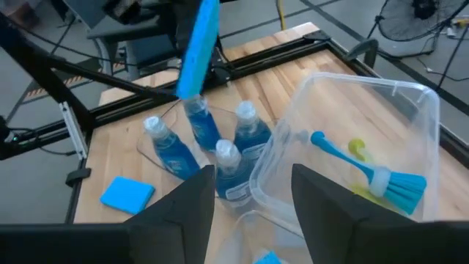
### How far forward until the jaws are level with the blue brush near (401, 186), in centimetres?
10.7

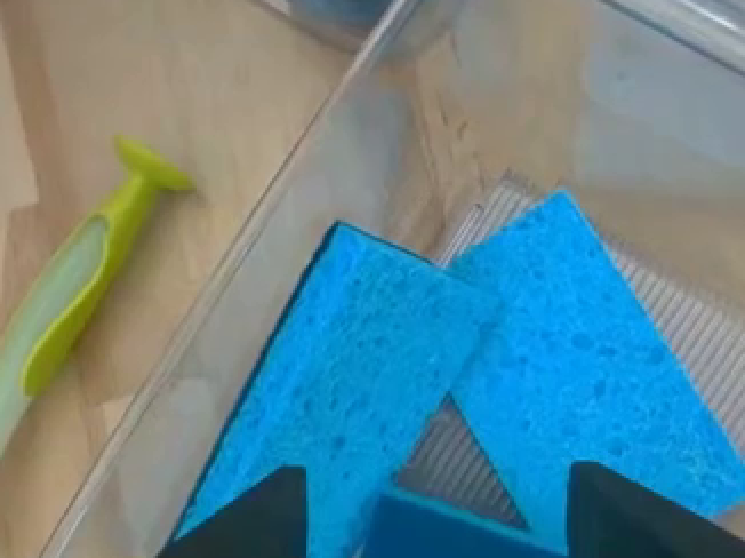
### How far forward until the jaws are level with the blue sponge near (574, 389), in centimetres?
10.6

